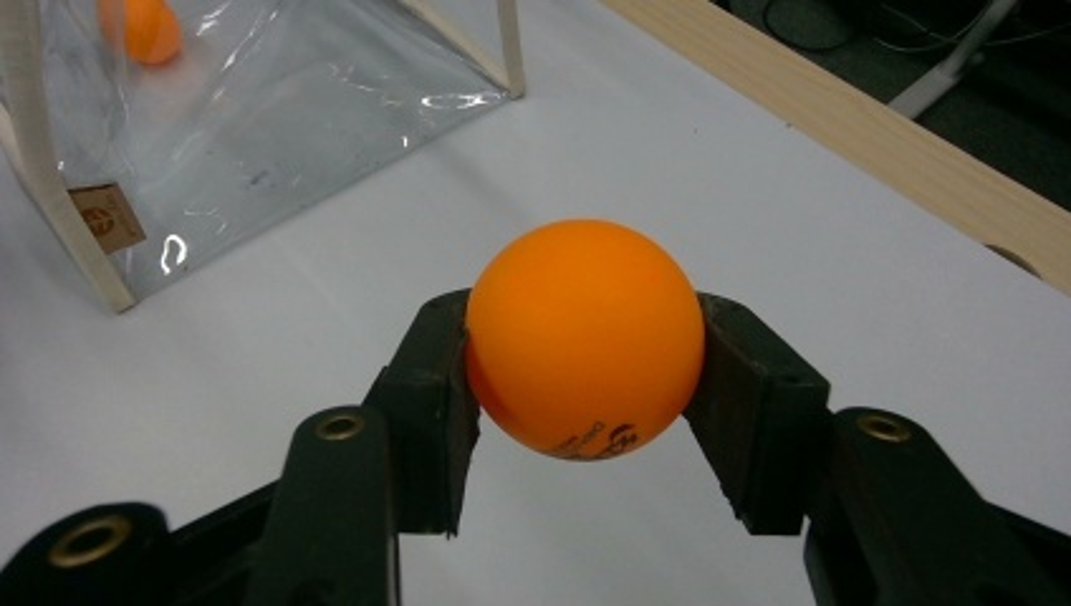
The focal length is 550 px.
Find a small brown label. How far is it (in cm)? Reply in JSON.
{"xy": [102, 205], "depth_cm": 23.2}
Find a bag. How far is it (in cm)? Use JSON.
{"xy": [198, 112], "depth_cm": 32.2}
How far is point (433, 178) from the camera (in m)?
0.30
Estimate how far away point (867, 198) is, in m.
0.31
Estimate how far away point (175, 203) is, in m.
0.29
